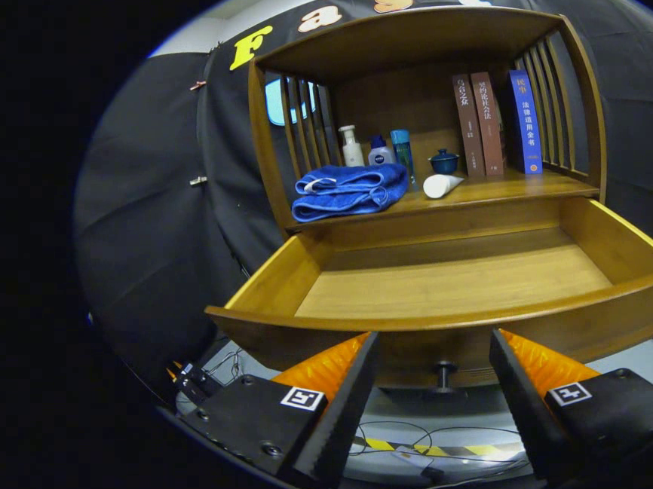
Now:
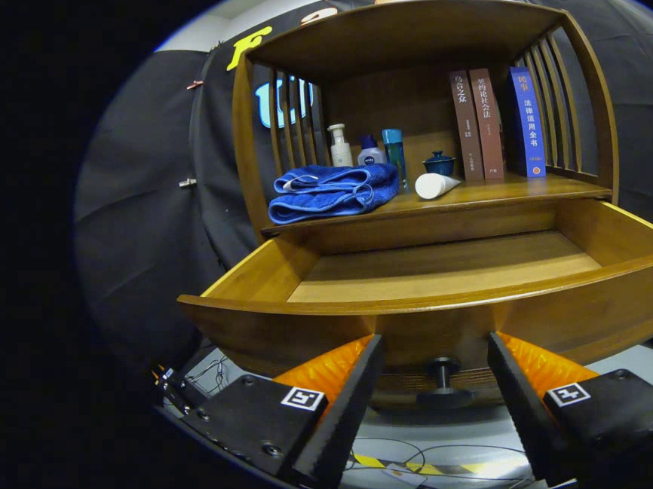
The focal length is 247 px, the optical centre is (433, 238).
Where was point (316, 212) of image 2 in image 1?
[336, 211]
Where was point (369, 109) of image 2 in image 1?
[376, 108]
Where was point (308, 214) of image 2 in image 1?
[329, 213]
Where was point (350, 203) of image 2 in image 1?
[367, 203]
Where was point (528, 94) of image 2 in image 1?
[526, 96]
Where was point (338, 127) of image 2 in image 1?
[348, 128]
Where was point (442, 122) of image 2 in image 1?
[446, 120]
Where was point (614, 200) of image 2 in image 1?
[602, 199]
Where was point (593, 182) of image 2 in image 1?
[585, 181]
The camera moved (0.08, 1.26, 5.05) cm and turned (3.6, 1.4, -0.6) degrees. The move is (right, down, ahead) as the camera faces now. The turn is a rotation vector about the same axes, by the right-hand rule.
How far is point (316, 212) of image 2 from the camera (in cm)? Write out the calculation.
Same point in image 1: (336, 211)
Lens distortion: too large to triangulate
Estimated depth ≈ 31.1 cm
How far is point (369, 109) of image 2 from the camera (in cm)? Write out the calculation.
Same point in image 1: (376, 108)
Lens distortion: too large to triangulate
Estimated depth ≈ 53.8 cm
